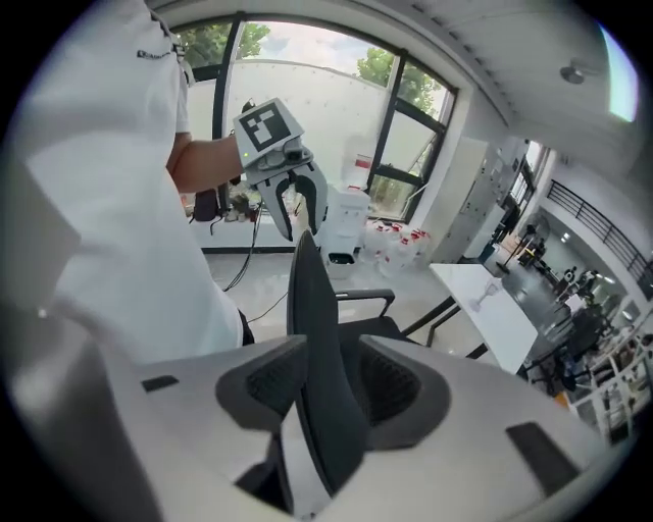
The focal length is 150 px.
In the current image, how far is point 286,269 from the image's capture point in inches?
62.60

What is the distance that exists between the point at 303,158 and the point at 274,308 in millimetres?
1256

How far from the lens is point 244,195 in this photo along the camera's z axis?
1.45m

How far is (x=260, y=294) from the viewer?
4.259 ft

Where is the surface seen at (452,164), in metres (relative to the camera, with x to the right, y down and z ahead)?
(1.508, -1.182, 1.450)

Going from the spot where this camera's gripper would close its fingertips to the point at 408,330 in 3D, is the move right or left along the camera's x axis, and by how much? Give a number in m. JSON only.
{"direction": "right", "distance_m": 0.613}

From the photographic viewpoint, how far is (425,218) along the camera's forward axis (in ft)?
6.54

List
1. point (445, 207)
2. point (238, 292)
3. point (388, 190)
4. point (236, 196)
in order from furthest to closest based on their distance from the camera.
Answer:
1. point (388, 190)
2. point (445, 207)
3. point (236, 196)
4. point (238, 292)

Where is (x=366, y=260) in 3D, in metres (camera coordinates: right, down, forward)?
(0.448, 0.023, 1.955)

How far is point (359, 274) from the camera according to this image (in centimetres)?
178.2

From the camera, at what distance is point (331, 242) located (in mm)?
1535

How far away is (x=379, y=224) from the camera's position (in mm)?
1769

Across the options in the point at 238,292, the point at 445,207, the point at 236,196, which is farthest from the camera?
the point at 445,207

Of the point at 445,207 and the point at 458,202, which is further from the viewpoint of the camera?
the point at 445,207

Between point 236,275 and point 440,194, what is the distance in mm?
2629

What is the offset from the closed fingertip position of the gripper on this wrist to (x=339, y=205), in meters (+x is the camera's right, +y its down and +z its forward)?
(0.068, -0.515, 1.180)

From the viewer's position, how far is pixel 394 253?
1.66 m

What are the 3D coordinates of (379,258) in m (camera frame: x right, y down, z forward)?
(0.586, -0.003, 1.872)

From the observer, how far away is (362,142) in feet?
3.41

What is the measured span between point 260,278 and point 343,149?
1.41 metres

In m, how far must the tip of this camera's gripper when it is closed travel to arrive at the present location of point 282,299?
1.32

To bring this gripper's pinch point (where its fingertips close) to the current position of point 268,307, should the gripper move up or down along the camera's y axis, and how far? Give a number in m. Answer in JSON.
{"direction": "down", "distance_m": 0.362}

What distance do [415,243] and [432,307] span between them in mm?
781

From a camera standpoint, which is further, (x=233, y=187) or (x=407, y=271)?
(x=407, y=271)

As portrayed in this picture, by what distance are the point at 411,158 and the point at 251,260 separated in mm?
2452

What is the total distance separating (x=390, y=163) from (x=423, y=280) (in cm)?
164.2

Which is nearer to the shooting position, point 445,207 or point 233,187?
point 233,187
